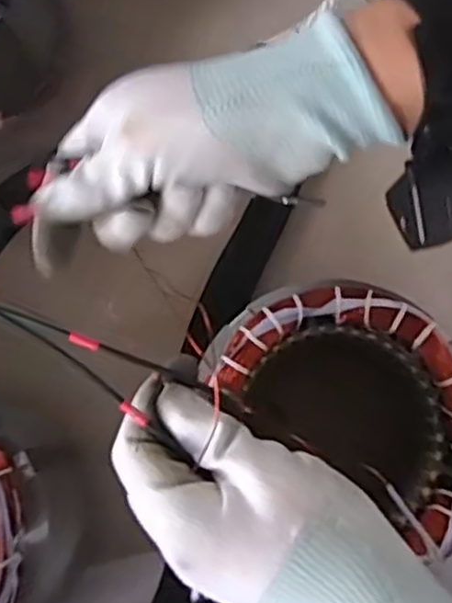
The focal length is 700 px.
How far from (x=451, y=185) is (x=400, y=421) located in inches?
11.35

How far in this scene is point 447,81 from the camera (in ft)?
0.800

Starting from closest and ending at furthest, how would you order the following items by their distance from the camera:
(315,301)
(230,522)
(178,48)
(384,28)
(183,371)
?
(384,28)
(230,522)
(183,371)
(315,301)
(178,48)

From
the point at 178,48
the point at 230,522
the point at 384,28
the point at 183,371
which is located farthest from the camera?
the point at 178,48

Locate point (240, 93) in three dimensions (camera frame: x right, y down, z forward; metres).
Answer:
(0.005, -0.079, 0.256)

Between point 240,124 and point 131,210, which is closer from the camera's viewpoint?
point 240,124

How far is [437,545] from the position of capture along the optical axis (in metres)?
0.336

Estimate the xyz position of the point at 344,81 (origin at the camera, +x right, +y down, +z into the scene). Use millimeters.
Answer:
(45, -82, 253)

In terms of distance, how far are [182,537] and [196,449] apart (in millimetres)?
33

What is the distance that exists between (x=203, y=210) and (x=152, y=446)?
0.103m

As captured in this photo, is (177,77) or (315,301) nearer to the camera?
(177,77)

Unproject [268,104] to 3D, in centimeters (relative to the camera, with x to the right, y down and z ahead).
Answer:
(1.6, -7.4, 25.4)

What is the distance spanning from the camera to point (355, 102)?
0.258 metres

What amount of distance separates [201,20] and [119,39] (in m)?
0.074

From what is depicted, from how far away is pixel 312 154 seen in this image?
0.278 meters

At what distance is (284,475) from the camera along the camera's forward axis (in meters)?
0.283

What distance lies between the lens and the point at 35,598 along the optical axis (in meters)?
0.465

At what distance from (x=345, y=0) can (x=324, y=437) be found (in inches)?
12.06

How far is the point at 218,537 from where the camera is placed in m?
0.280

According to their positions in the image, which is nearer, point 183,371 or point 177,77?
point 177,77

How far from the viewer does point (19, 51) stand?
0.465 m

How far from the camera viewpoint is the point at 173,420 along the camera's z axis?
0.984 feet

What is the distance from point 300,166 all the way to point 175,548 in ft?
0.514
